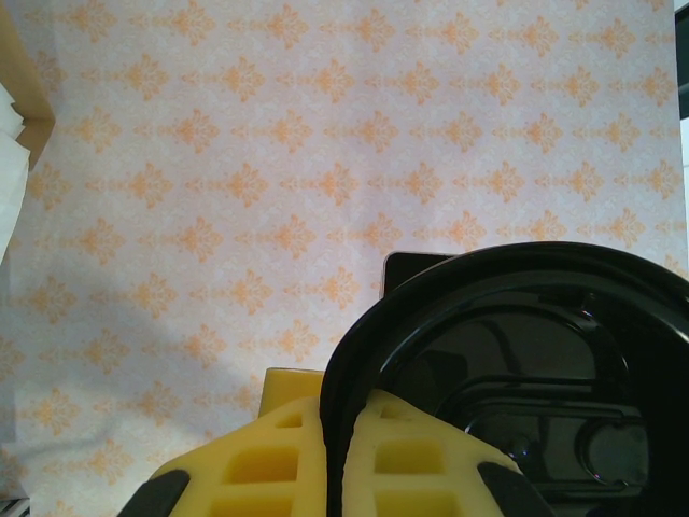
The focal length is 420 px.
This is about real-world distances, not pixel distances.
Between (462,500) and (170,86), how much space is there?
0.60m

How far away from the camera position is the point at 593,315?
91 mm

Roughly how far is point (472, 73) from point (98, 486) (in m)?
0.75

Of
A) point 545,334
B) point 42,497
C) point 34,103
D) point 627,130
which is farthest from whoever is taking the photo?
point 627,130

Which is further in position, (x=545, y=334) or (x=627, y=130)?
(x=627, y=130)

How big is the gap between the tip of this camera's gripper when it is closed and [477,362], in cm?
3.3

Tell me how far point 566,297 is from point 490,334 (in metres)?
0.02

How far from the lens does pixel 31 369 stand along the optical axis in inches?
20.75

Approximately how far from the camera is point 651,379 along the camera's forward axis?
0.09m

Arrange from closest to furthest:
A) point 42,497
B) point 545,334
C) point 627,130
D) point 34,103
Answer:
point 545,334, point 34,103, point 42,497, point 627,130

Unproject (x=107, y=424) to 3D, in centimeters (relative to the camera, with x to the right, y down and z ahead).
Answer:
(-29.9, 21.3, 54.0)

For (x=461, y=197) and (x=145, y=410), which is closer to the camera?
(x=145, y=410)

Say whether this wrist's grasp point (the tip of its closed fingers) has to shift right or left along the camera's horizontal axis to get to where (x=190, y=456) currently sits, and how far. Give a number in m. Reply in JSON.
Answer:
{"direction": "left", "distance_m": 0.024}

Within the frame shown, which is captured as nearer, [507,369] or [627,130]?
[507,369]

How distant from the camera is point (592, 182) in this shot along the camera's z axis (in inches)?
24.77

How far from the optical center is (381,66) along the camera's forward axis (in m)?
0.59

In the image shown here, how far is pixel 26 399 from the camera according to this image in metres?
0.53

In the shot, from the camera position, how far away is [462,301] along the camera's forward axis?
0.271 feet

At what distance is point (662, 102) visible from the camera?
64.3 centimetres

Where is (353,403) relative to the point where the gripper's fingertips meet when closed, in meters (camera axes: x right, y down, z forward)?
(0.002, -0.006, -0.009)

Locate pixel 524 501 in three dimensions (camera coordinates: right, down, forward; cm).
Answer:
(2.4, 3.1, 5.4)

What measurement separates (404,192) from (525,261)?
1.718 feet

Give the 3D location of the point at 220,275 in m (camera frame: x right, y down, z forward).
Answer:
(-0.157, 0.021, 0.560)

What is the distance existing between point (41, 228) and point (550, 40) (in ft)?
2.46

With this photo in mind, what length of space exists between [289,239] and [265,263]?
0.04 meters

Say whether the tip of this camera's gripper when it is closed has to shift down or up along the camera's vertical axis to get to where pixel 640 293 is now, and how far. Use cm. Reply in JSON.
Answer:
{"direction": "up", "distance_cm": 2.8}

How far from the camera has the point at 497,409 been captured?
97 mm
